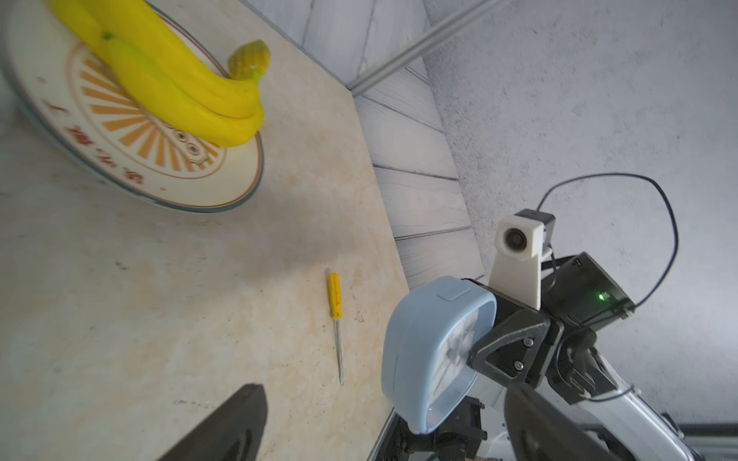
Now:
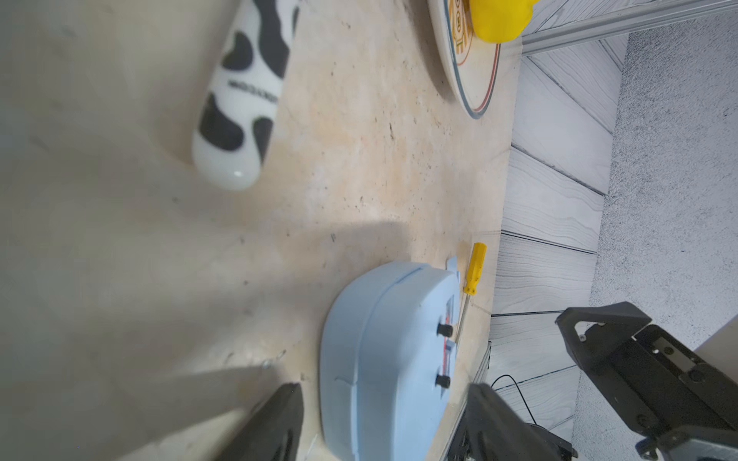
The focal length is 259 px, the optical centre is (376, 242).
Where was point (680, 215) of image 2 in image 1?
[511, 175]
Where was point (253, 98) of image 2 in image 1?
out of view
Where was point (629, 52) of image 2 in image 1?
[427, 70]
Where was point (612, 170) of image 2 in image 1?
[455, 159]
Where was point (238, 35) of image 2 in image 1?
out of view
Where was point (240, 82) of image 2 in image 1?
out of view
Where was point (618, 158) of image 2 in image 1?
[455, 147]
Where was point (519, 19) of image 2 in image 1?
[235, 132]
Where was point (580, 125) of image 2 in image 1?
[419, 133]
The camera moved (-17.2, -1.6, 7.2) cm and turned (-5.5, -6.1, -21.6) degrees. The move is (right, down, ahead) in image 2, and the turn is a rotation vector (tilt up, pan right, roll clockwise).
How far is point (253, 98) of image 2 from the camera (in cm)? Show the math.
Same point in image 1: out of view, so can't triangulate
Depth: about 6.0 cm
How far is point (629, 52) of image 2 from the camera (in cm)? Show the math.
Same point in image 1: (427, 70)
Lens distortion: small, but non-square pixels can throw off triangulation
Depth: about 56.2 cm
